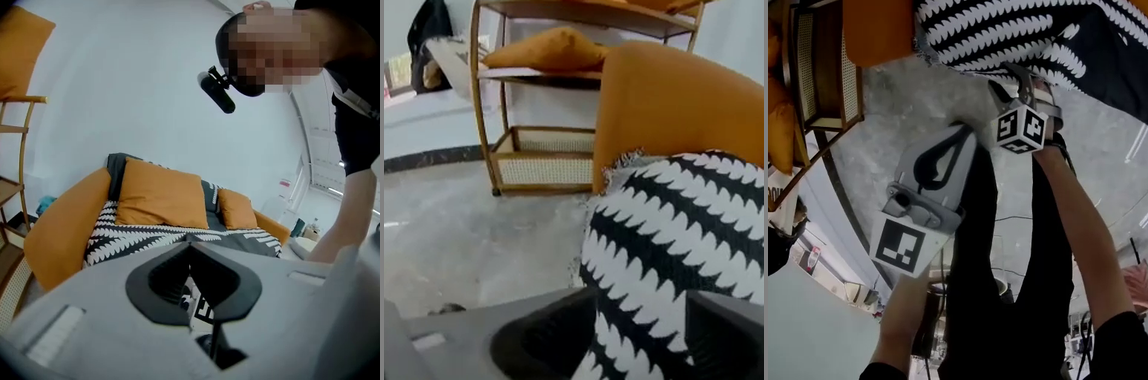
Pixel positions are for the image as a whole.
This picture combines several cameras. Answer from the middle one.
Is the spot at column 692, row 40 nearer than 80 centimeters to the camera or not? yes
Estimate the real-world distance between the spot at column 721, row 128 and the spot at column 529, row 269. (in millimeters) About 584 millimeters, straight-line.
